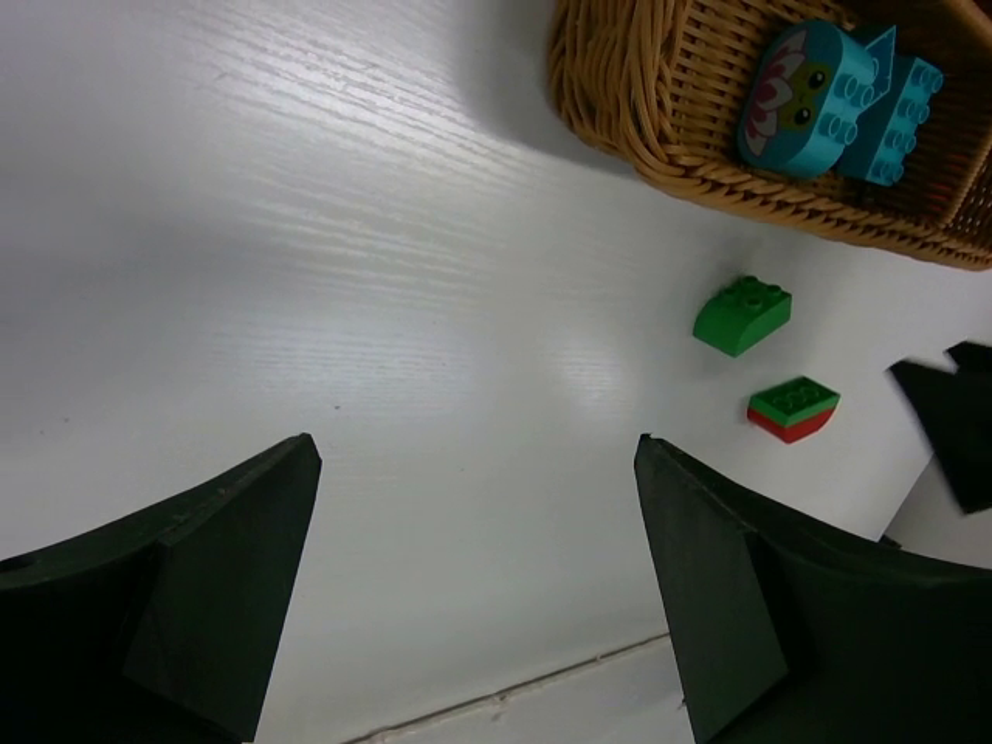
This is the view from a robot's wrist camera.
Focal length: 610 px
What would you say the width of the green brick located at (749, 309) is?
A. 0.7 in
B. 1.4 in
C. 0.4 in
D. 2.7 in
B
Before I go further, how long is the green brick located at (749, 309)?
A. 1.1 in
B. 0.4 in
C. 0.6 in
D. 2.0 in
D
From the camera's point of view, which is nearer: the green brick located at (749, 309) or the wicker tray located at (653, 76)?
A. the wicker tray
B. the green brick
A
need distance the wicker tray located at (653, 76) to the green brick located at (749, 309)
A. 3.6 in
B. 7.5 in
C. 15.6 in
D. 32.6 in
B
